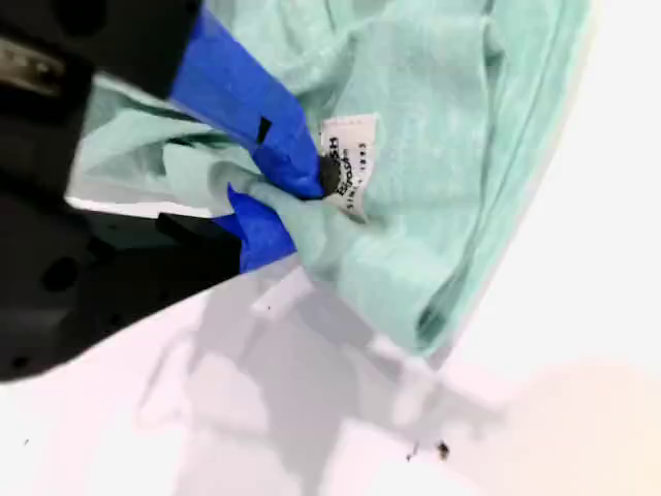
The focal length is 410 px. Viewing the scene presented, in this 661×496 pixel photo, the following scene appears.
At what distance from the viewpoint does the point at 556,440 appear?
0.080 m

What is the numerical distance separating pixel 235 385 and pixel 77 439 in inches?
3.19

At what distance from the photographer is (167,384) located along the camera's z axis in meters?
0.132

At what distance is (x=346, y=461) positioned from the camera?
0.318ft

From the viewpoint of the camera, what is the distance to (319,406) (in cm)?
10.3

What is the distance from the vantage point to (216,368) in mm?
123

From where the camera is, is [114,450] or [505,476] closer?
[505,476]

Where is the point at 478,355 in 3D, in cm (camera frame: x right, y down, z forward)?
(3.2, 2.3, 9.0)

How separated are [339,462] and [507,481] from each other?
38 millimetres

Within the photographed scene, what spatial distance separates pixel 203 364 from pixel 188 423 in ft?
0.060

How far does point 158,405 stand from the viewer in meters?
0.132

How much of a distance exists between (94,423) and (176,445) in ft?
0.148

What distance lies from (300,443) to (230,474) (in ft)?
0.081

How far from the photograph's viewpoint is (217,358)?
4.88 inches

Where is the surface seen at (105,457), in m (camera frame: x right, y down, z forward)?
(-0.079, 0.071, 0.140)

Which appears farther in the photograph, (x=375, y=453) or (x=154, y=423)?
(x=154, y=423)

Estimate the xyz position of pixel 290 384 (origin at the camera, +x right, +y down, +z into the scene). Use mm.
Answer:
(-11, 35, 109)

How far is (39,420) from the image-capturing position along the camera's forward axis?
0.167m

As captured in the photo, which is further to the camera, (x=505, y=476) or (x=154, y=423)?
(x=154, y=423)

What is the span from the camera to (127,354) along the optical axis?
0.146 m
